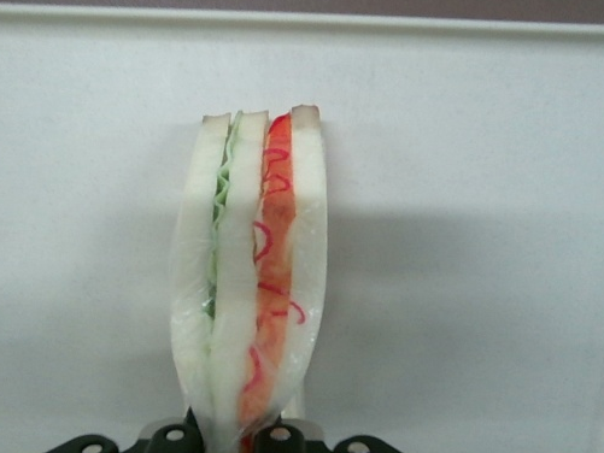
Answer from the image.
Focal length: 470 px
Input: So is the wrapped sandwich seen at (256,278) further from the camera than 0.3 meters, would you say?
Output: no
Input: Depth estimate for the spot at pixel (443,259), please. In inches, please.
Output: 9 inches
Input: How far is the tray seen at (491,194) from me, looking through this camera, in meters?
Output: 0.22 meters
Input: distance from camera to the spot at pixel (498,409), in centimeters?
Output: 24 centimeters
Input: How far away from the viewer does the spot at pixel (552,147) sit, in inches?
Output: 9 inches
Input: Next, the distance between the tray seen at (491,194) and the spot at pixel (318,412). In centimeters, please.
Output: 14 centimeters
